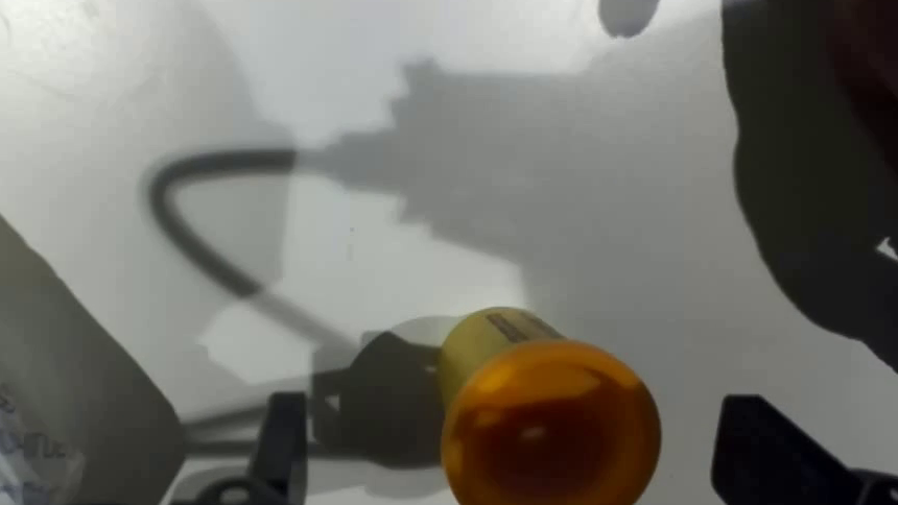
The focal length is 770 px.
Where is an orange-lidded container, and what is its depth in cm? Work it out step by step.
Location: (549, 432)
Edges: (443, 429), (658, 419)
Apparent size = sqrt((658 - 443)**2 + (429 - 419)**2) = 215 px
Actual size ~ 4.8 cm
Distance = focal length * actual size / apparent size = 770 * 4.8 / 215 = 17.2 cm
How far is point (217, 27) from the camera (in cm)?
19.4
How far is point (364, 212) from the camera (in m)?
0.212
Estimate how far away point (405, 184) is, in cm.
21.0
